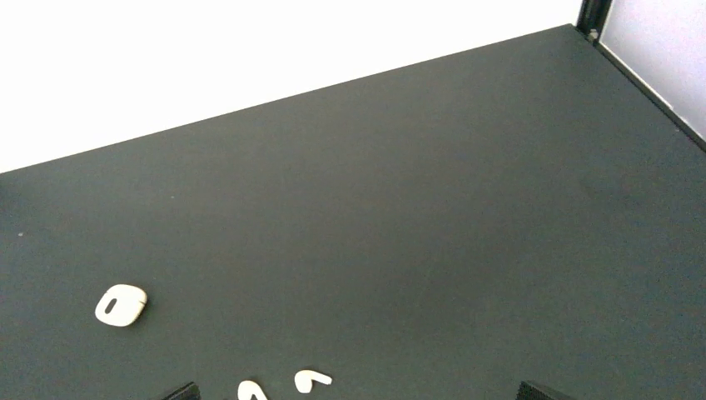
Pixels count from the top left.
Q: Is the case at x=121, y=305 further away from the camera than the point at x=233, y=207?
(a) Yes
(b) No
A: b
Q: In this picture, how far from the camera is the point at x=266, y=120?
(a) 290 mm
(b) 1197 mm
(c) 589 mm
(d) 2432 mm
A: c
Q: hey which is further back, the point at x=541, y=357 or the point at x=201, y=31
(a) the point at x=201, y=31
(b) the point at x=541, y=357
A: a
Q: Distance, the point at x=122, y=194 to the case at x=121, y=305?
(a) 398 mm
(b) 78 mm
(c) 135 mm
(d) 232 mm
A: d
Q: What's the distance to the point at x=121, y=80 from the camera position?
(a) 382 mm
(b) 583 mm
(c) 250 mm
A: b
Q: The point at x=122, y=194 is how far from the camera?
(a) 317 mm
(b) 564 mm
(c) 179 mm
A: b
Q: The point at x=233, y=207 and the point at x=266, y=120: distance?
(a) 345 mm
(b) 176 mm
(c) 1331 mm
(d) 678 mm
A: b
